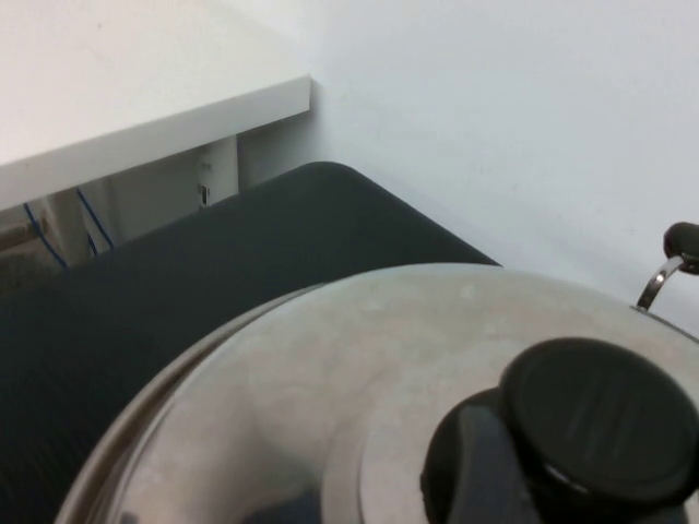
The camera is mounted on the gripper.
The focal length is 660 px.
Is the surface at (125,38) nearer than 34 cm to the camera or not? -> No.
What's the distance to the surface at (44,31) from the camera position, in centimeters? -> ~65.2 cm.
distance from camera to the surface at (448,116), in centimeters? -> ~50.9 cm.
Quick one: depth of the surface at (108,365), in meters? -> ~0.370 m.
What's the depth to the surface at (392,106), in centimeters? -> ~55.1 cm.
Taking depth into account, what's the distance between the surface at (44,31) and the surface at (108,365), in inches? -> ~17.1 in.
